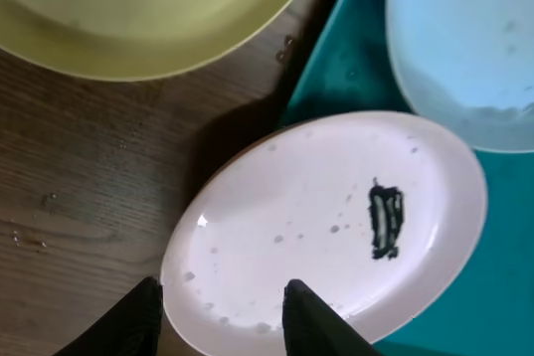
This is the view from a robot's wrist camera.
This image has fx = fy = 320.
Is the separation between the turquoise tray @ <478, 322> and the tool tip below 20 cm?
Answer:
no
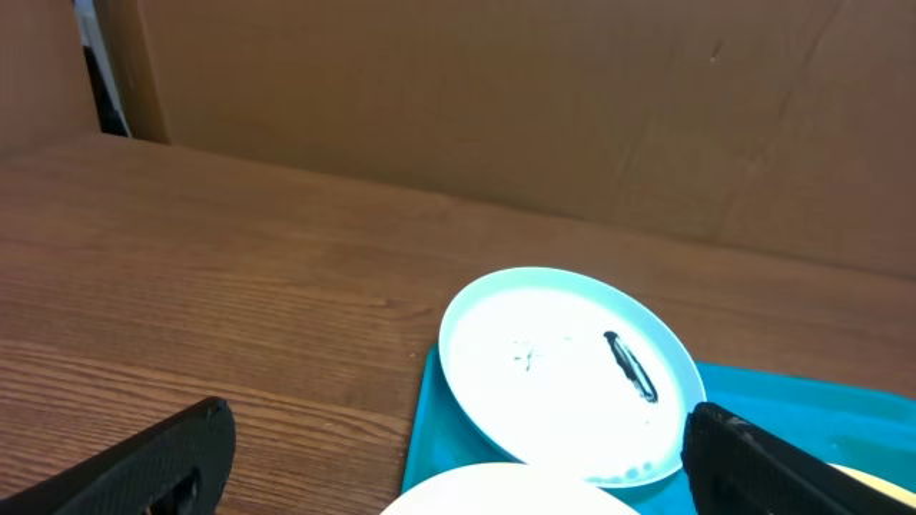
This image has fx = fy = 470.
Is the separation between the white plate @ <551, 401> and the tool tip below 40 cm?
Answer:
yes
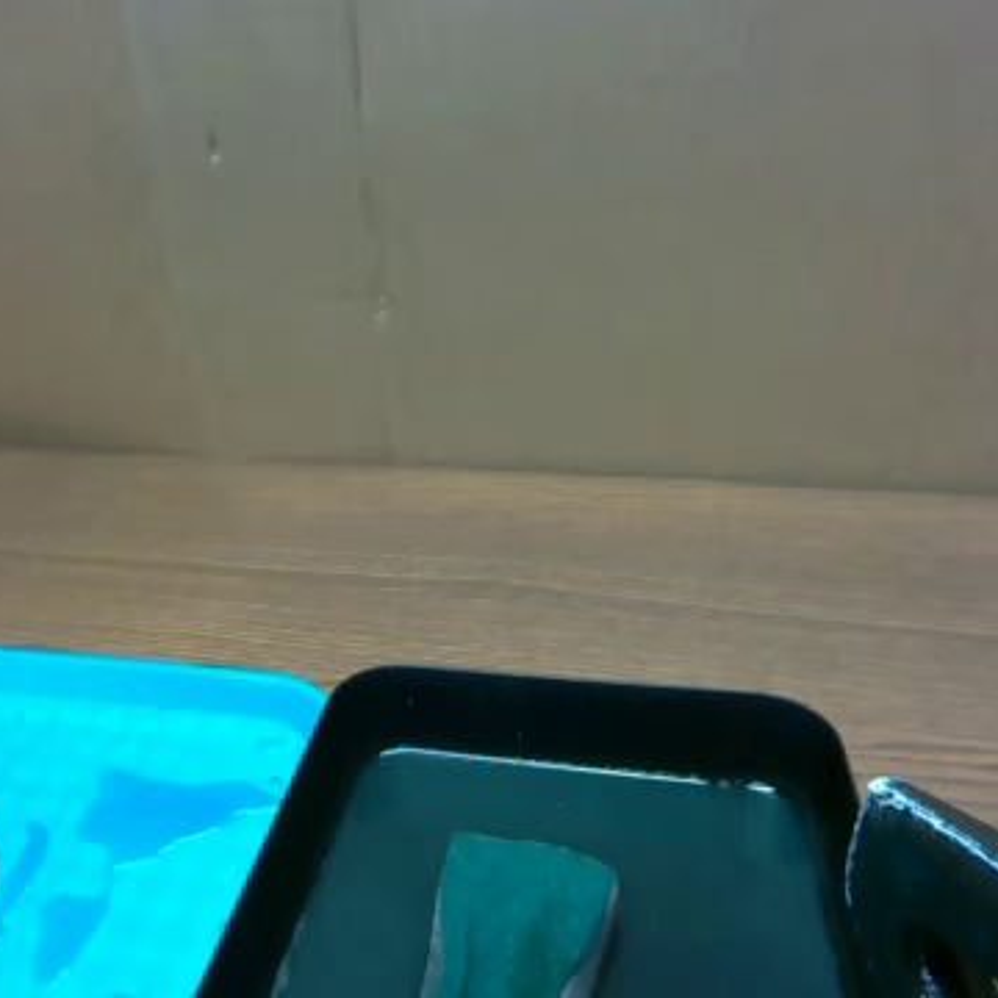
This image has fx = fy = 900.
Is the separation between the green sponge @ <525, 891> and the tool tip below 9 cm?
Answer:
no
